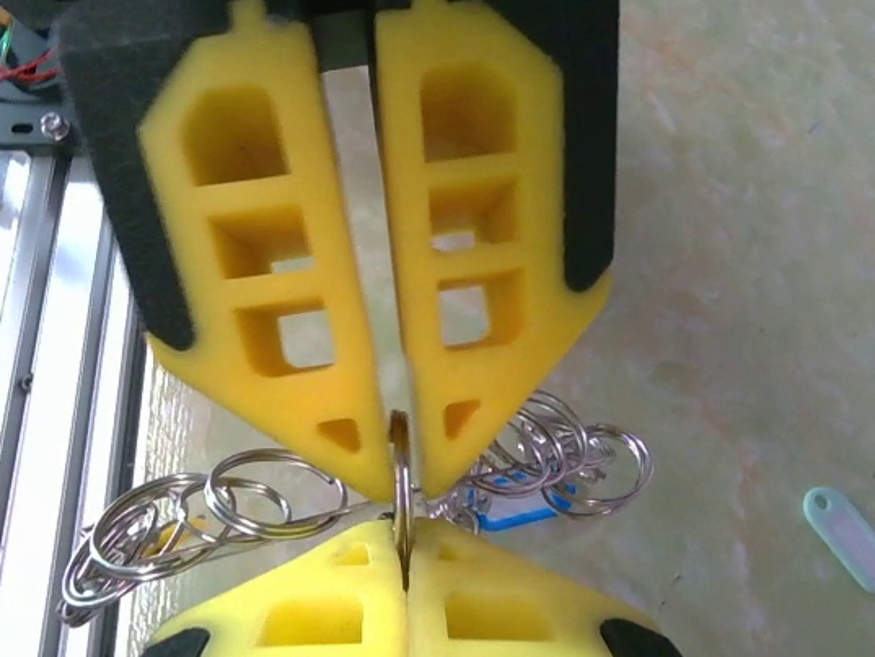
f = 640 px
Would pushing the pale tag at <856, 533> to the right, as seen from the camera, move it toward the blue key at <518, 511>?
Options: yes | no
no
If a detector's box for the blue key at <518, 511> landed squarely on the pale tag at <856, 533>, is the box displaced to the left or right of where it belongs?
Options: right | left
right
